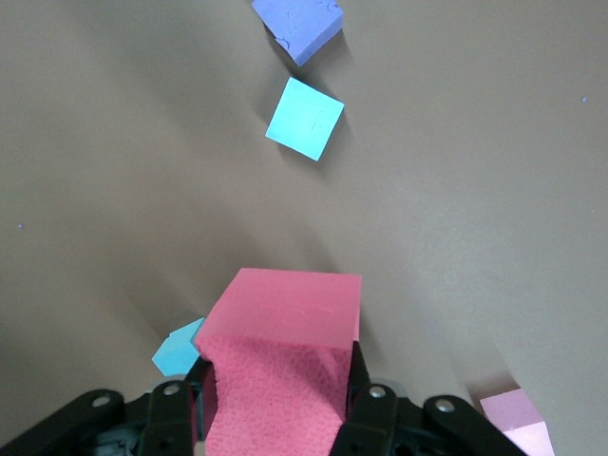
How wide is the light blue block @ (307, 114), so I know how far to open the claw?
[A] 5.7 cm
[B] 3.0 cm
A
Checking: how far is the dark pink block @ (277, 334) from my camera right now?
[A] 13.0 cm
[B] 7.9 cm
A
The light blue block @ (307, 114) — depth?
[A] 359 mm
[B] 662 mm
A
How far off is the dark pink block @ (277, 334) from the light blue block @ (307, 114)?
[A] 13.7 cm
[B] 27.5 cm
B
